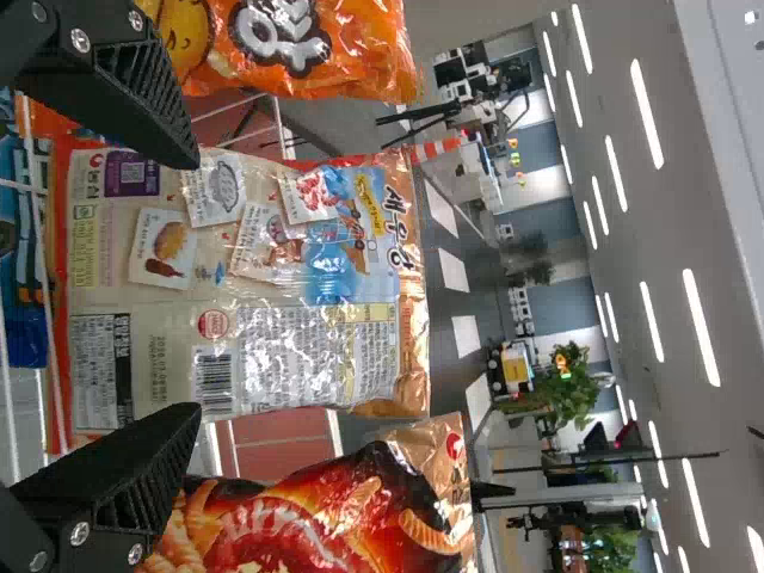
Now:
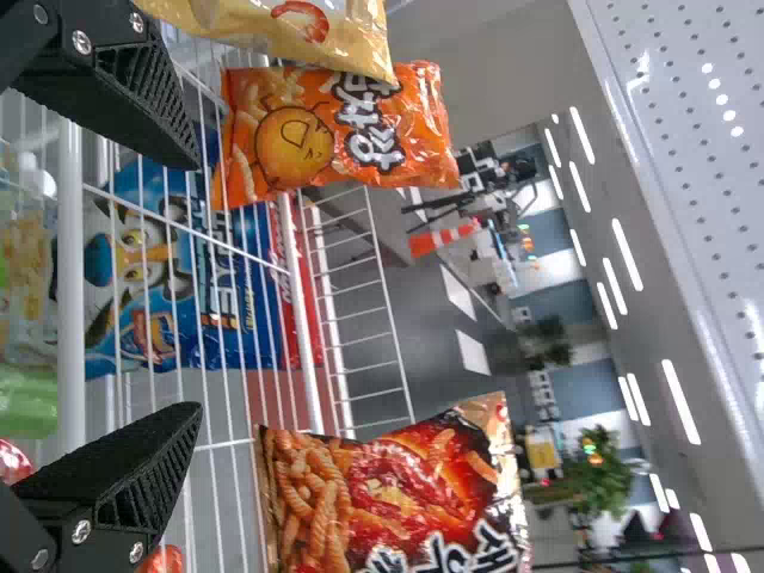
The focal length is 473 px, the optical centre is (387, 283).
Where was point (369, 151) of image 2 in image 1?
[270, 37]
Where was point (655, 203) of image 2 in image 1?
[718, 140]
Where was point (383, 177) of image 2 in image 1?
[298, 82]
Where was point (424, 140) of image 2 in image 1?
[361, 18]
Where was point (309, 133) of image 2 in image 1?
[169, 4]
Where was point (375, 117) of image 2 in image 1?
out of view
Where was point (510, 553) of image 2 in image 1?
out of view
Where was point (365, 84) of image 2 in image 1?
out of view
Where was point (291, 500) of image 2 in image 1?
out of view
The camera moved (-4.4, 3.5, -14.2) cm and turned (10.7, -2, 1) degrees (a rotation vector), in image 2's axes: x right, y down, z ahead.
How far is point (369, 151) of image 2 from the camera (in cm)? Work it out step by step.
Match in image 1: (270, 37)
Lens distortion: small
With the camera's turn undone = (270, 37) rotated by (-10.7, 2, -1) degrees = (292, 143)
Disparity in x = 292 − 369 = -77 px
Pixels from centre = 292 − 387 = -95 px
Depth = (focal length × move right − pixels from centre × move ahead) / disparity = (473 × (-4.4) − (-95) × (-14.2)) / (-77) = (-2081.2 − 1349) / (-77) = -3430.2 / (-77) = 44.5 cm
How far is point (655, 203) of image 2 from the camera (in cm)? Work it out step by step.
Match in image 1: (718, 140)
Lens distortion: small
With the camera's turn undone = (718, 140) rotated by (-10.7, 2, -1) degrees = (728, 224)
Disparity in x = 728 − 655 = 73 px
Pixels from centre = 728 − 387 = 341 px
Depth = (focal length × move right − pixels from centre × move ahead) / disparity = (473 × (-4.4) − 341 × (-14.2)) / 73 = (-2081.2 − (-4842.2)) / 73 = 2761 / 73 = 37.8 cm
